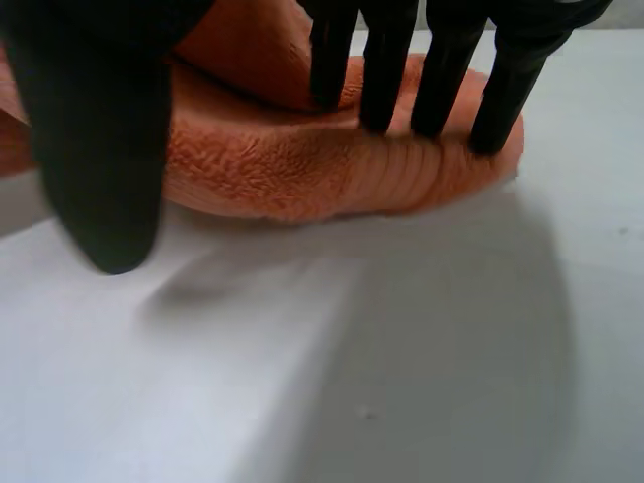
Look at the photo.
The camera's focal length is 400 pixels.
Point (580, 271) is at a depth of 4.8 in.
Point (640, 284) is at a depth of 4.5 in.
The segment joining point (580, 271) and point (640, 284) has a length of 0.6 in.
